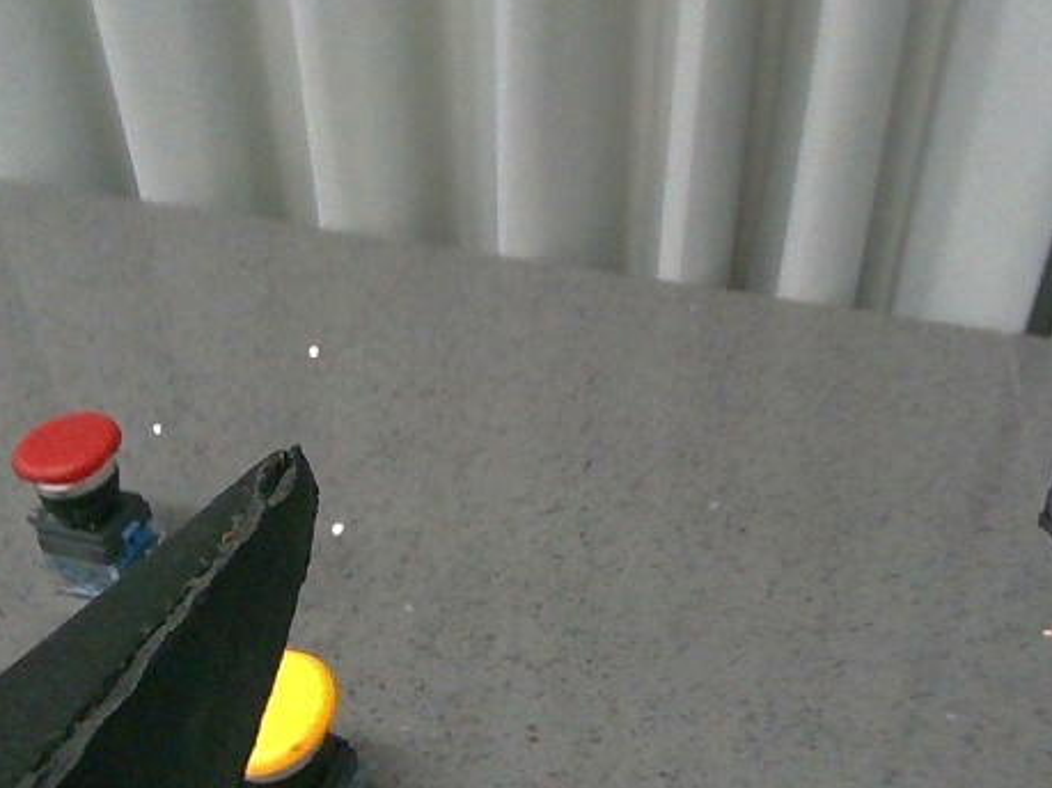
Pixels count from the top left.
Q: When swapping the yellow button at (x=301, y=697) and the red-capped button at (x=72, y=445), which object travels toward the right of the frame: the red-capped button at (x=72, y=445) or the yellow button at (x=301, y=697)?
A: the red-capped button
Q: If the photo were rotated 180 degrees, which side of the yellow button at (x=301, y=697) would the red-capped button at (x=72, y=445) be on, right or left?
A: right
